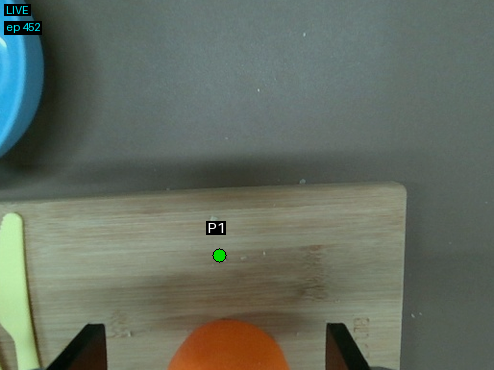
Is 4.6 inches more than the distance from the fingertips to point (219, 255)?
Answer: Yes
